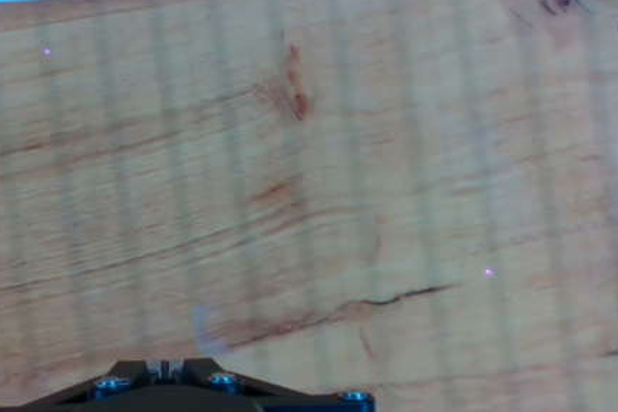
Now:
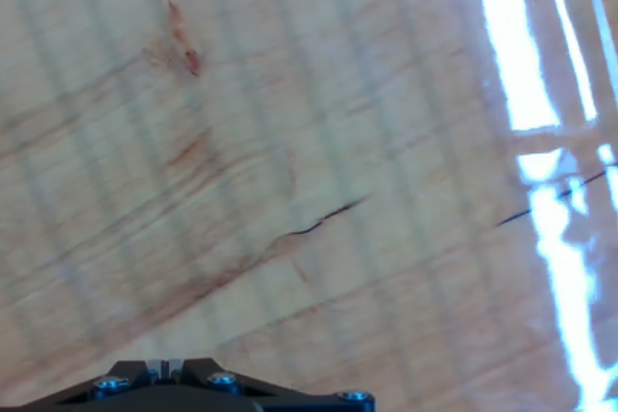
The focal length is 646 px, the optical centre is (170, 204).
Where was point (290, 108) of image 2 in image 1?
[391, 173]
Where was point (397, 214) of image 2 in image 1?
[485, 311]
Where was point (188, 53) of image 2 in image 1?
[298, 96]
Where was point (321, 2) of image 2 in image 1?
[449, 74]
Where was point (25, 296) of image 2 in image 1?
[88, 288]
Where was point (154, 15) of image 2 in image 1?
[274, 54]
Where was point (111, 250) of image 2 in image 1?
[177, 267]
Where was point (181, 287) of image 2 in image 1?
[237, 323]
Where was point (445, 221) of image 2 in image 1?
[538, 332]
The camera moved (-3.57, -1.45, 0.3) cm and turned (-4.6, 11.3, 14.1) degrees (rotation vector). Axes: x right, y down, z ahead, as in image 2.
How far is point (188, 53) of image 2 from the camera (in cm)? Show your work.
Same point in image 1: (298, 96)
Lens distortion: small
Without the rotation = (298, 96) rotated by (4.6, -11.3, -14.1) degrees = (135, 32)
Parallax in x = 135 - 188 = -53 px
Pixels from centre = 135 - 170 = -35 px
Depth = (focal length * move right - pixels from centre * move ahead) / parallax = (646 * (-3.57) - (-35) * 0.3) / (-53) = (-2306.22 - (-10.5)) / (-53) = -2295.72 / (-53) = 43.3 cm
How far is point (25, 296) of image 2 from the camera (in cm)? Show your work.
Same point in image 1: (88, 288)
Lens distortion: small
Without the rotation = (88, 288) rotated by (4.6, -11.3, -14.1) degrees = (-26, 272)
Parallax in x = -26 - 25 = -51 px
Pixels from centre = -26 - 170 = -196 px
Depth = (focal length * move right - pixels from centre * move ahead) / parallax = (646 * (-3.57) - (-196) * 0.3) / (-51) = (-2306.22 - (-58.8)) / (-51) = -2247.42 / (-51) = 44.1 cm
